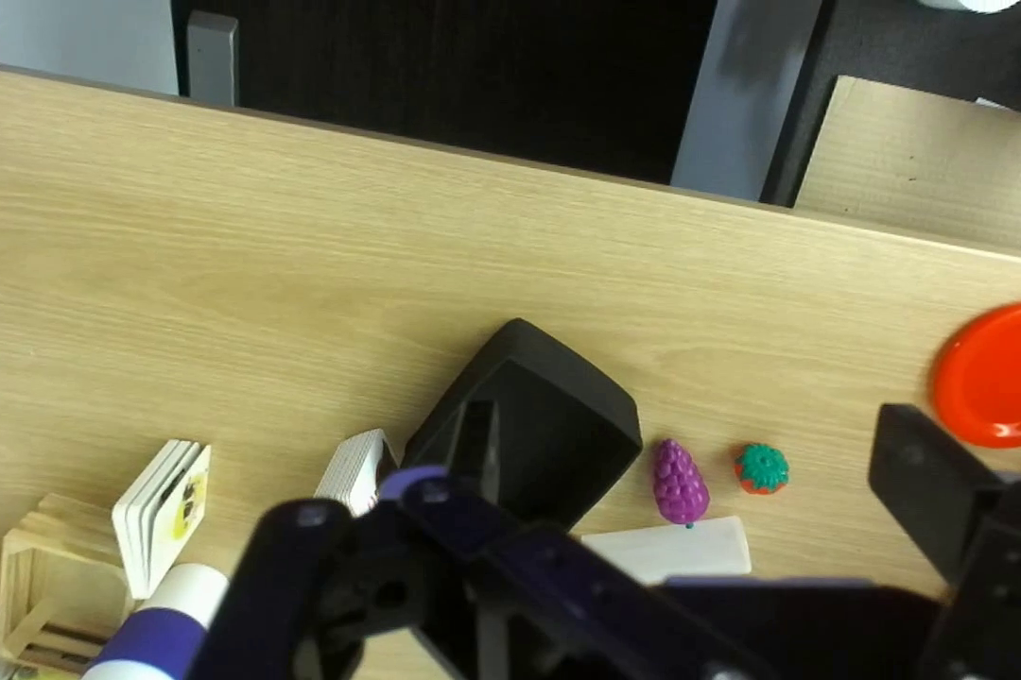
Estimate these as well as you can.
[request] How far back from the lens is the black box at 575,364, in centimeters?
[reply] 55.8 cm.
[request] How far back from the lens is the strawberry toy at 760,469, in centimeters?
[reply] 58.2 cm.
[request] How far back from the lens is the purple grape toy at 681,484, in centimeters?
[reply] 59.2 cm.
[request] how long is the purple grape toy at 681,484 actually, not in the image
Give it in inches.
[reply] Estimated 3.0 in.
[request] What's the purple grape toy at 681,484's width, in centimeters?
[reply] I'd say 4.4 cm.
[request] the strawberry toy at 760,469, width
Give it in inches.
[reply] That'd be about 1.9 in.
